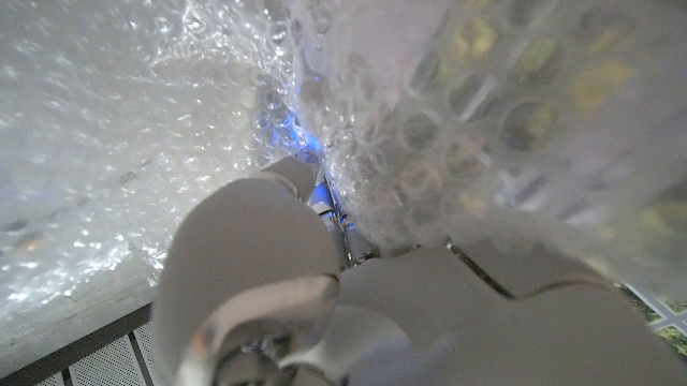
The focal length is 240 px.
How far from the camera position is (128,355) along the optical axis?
103.2cm

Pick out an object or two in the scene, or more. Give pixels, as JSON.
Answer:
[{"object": "wrap", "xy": [129, 139]}]

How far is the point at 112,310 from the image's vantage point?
3.387 ft

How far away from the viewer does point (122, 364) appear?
101.0cm

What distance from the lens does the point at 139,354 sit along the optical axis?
1.044 meters

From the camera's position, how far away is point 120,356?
102.2cm

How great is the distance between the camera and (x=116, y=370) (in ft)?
3.252

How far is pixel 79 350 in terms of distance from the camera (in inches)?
39.12

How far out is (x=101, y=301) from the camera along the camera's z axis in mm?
964
